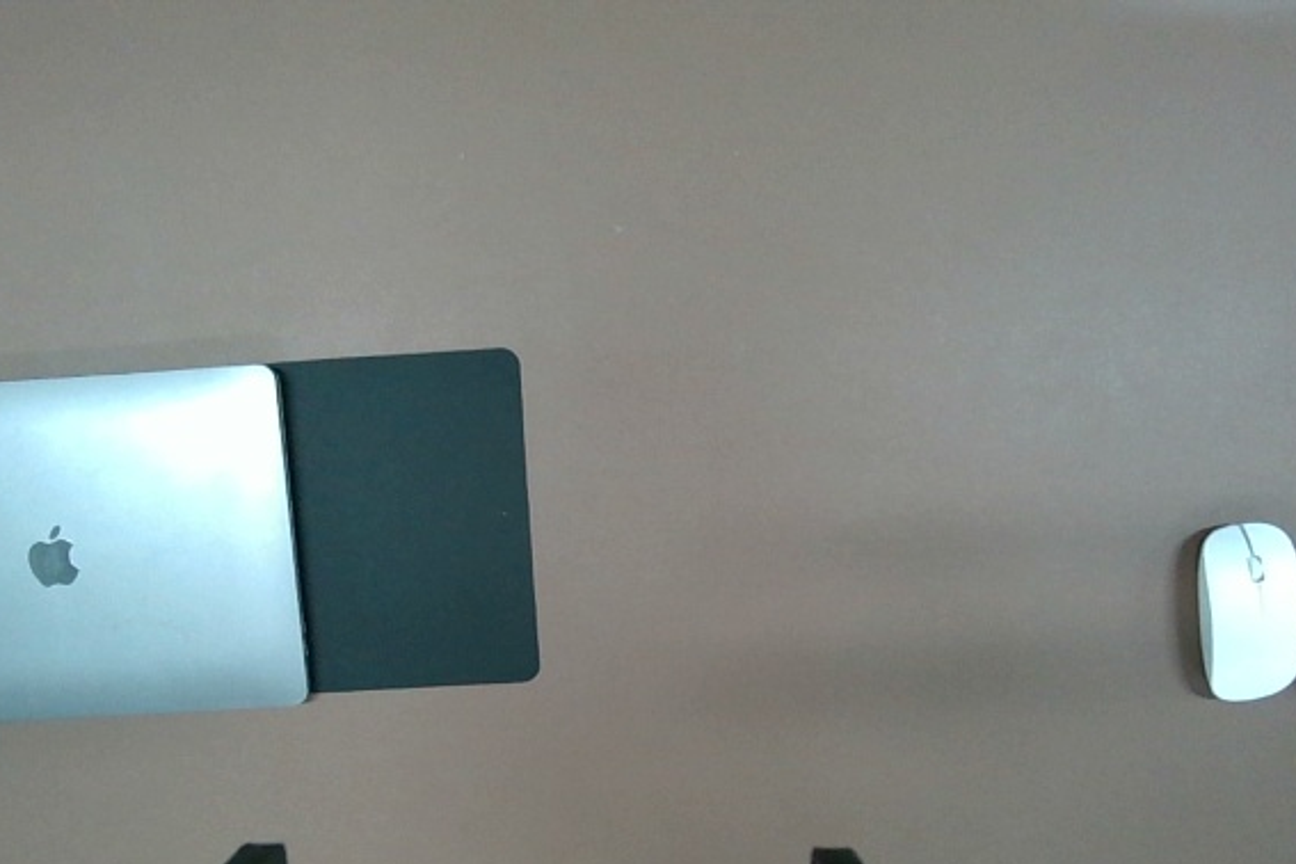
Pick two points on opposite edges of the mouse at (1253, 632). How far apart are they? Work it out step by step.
Physical size ≈ 11.1 cm
Edges: (1247, 523), (1257, 699)
Size in pixels = √((1257 − 1247)² + (699 − 523)²) = 176 px
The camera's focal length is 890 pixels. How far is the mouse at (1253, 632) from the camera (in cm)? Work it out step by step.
Distance = focal length × physical size / size in pixels = 890 × 11.1 / 176 = 56.1 cm
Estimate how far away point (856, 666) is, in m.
0.56
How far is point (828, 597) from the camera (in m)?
0.56
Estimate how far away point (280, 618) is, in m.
0.55
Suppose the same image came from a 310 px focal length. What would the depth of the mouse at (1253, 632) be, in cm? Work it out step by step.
Distance = focal length × physical size / size in pixels = 310 × 11.1 / 176 = 19.6 cm
